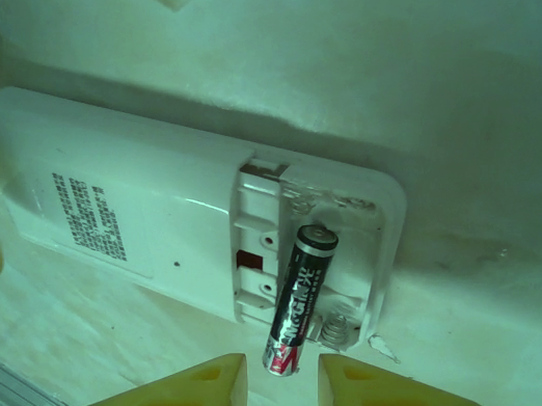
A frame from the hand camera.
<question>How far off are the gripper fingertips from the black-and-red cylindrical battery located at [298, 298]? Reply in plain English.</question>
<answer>1.8 cm, roughly.</answer>
